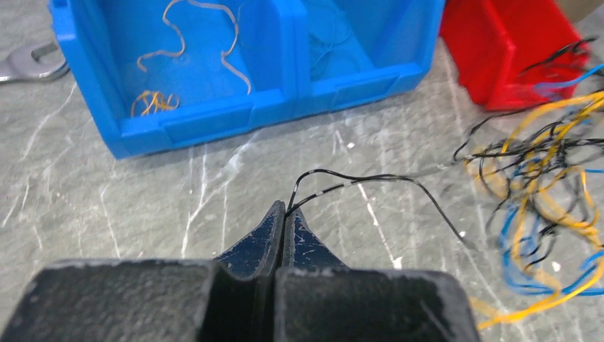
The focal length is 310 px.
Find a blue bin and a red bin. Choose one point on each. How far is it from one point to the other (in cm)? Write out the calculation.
Blue bin: at (327, 55), depth ≈ 36.8 cm
Red bin: at (502, 35), depth ≈ 33.2 cm
Offset in the image plane ≈ 18.8 cm
Depth offset = 36.8 - 33.2 = 3.6 cm
Straight-line distance = √(offset in the image plane² + depth offset²) = √(18.8² + 3.6²) = 19.1 cm
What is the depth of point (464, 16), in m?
0.39
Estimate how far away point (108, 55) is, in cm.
27.5
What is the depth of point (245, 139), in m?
0.30
